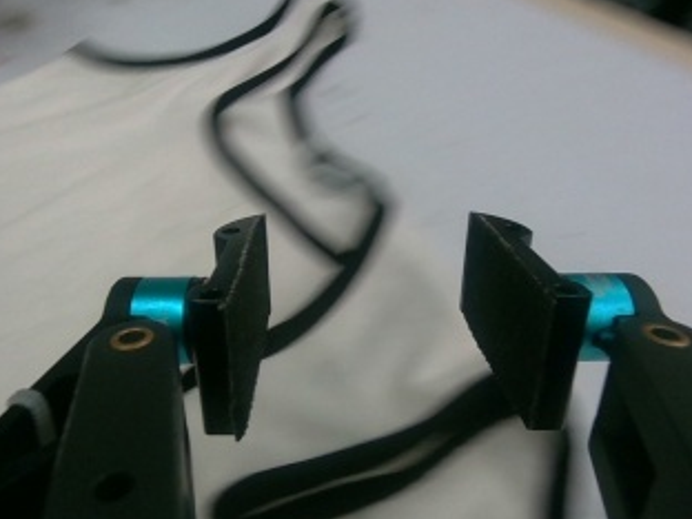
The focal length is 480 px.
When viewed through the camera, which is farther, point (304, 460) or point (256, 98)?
point (256, 98)

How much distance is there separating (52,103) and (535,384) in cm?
28.3

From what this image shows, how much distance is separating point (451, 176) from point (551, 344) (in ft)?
0.54

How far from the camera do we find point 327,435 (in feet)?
0.50

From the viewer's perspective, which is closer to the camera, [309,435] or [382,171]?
[309,435]

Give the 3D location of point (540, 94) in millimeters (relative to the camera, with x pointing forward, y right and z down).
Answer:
(285, 112, -96)

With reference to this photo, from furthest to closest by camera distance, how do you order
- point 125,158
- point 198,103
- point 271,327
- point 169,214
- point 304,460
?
1. point 198,103
2. point 125,158
3. point 169,214
4. point 271,327
5. point 304,460

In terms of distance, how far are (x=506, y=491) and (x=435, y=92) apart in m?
0.21

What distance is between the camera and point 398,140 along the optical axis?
0.820 feet

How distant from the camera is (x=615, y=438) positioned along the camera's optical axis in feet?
0.24

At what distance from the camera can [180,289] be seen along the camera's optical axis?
0.275ft

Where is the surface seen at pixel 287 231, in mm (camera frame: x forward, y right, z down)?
(206, -26, -12)

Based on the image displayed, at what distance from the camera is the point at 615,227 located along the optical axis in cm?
21.9

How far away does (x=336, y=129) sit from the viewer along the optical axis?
0.25m

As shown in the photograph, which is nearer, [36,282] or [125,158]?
[36,282]

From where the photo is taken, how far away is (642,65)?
0.31 meters

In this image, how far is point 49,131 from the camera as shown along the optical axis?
0.24 m

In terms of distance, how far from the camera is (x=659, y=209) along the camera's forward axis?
228mm

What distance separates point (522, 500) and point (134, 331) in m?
0.13

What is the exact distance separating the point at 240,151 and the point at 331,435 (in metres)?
0.15

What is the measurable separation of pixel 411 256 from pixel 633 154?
0.14 m

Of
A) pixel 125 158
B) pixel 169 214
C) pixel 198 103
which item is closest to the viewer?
pixel 169 214

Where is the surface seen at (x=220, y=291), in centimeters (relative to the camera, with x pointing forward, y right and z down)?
(7.9, -2.1, 0.5)
